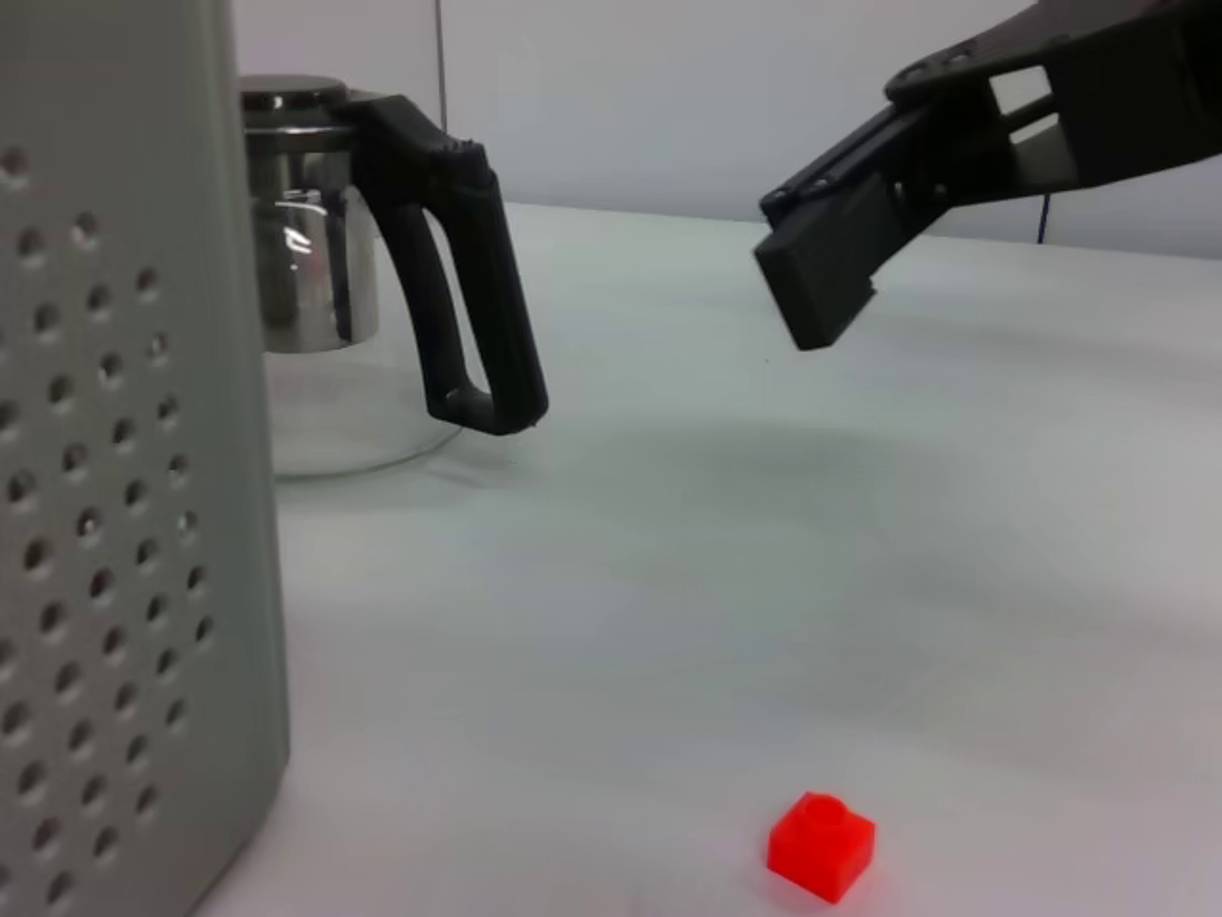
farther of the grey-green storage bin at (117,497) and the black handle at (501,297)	black handle
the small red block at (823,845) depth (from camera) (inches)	8.9
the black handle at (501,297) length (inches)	4.3
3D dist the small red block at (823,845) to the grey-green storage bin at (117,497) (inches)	5.7
